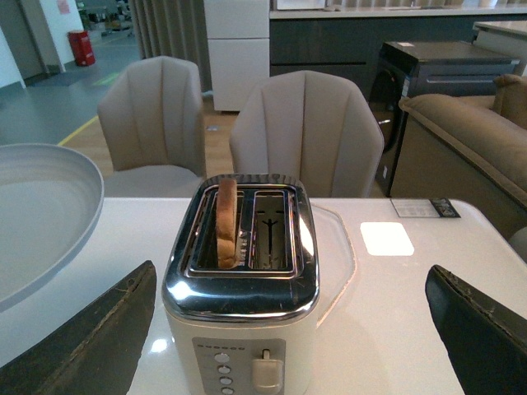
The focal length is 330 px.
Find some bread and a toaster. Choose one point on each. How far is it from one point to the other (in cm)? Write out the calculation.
Bread: at (227, 220), depth ≈ 32.8 cm
Toaster: at (244, 321), depth ≈ 27.0 cm
Offset across the image ≈ 8.2 cm
Depth offset = 32.8 - 27.0 = 5.8 cm
Distance = sqrt(offset across the image^2 + depth offset^2) = sqrt(8.2^2 + 5.8^2) = 10.0 cm
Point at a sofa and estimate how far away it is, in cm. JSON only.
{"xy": [469, 140], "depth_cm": 125.0}
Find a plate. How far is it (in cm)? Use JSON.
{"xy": [41, 214], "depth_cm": 29.4}
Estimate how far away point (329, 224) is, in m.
0.68
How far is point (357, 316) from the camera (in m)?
0.49
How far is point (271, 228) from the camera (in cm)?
46.2
